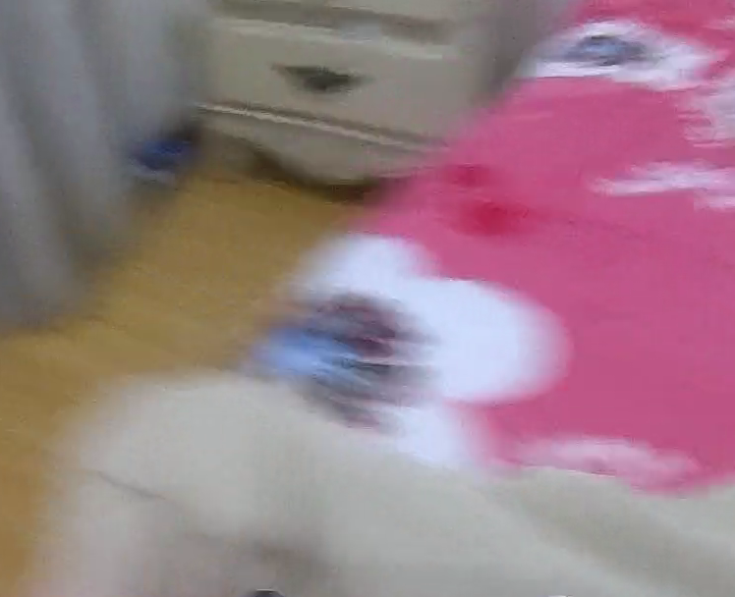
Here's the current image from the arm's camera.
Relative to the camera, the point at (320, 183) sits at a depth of 141 centimetres.
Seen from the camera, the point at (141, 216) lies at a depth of 139 centimetres.
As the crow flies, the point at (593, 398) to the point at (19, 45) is 101 centimetres.
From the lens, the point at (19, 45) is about 101 centimetres away.
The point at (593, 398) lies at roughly 39 centimetres from the camera.
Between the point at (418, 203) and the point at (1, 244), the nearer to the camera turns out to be the point at (418, 203).
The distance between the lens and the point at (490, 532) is 27 centimetres.
